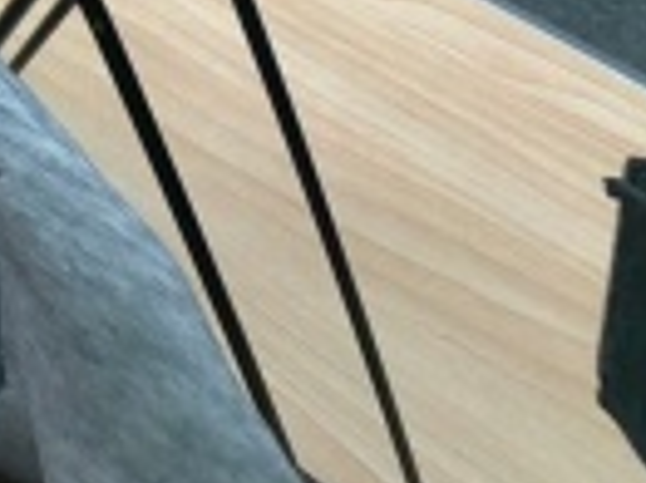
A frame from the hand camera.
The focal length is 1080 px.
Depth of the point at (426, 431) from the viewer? Maybe 0.311 metres.
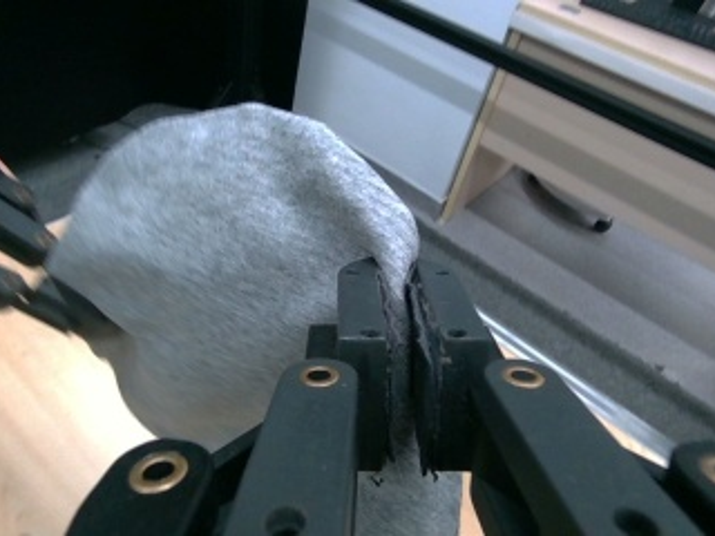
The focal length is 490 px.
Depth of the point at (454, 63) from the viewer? Maybe 1.429 metres.
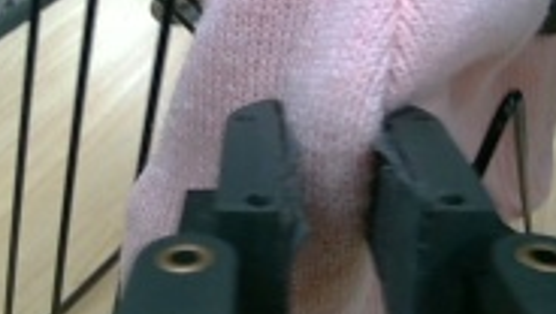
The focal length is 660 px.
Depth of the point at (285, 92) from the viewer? Maybe 0.113 metres.
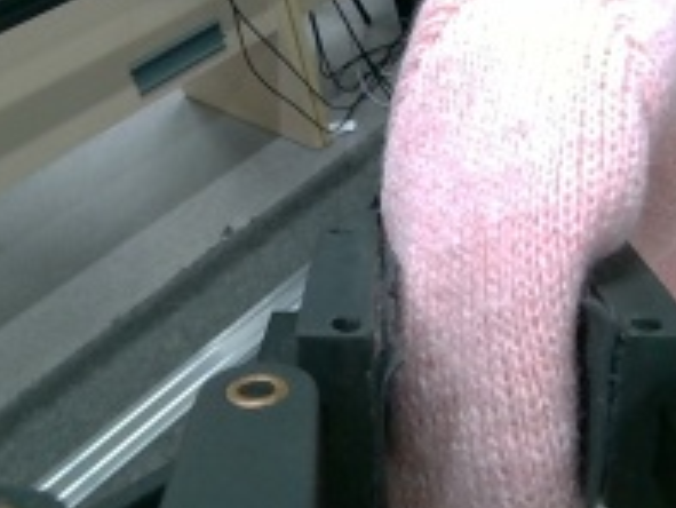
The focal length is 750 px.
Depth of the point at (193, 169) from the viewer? Maybe 1.809 metres.
